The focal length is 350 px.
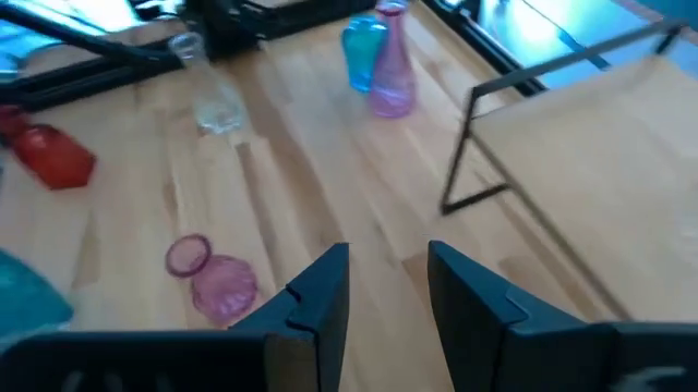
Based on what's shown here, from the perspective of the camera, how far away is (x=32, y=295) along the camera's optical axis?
318mm

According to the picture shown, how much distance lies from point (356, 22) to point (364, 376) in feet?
1.42

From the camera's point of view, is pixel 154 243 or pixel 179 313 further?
pixel 154 243

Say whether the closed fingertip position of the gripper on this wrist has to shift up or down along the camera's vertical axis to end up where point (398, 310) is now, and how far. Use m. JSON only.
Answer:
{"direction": "down", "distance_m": 0.096}

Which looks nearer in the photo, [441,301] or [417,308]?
[441,301]

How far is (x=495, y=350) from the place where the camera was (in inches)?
2.48

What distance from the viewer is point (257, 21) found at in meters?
0.62

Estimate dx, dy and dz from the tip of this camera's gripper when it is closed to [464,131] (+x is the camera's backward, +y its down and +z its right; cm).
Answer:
(-18.2, -7.2, 7.9)

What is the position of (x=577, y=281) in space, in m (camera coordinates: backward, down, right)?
(-0.357, 0.086, 0.225)

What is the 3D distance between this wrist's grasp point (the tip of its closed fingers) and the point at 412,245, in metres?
0.29

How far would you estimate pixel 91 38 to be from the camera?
0.53 m

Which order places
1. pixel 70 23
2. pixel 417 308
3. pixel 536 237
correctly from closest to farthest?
pixel 417 308 < pixel 536 237 < pixel 70 23

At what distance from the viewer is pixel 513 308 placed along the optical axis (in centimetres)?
6.5

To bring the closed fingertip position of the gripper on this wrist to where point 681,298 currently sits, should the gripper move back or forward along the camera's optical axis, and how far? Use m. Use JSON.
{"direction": "forward", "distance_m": 0.092}

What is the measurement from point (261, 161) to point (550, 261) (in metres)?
0.37

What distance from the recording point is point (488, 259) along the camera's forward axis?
377 millimetres

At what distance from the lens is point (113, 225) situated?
43.5cm

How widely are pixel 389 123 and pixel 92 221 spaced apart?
0.41 meters

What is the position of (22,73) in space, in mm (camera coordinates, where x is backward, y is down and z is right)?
(-610, -215, -581)

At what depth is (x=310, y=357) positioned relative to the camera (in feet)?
0.18

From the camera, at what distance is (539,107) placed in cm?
29.0

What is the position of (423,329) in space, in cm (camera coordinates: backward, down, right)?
(-34.3, 12.9, 6.6)

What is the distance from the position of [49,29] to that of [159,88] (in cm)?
15.0

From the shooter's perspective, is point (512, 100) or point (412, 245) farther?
point (512, 100)

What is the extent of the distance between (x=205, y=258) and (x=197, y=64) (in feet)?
0.97

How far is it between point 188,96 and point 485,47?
0.48 metres

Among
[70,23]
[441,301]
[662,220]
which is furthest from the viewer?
[70,23]
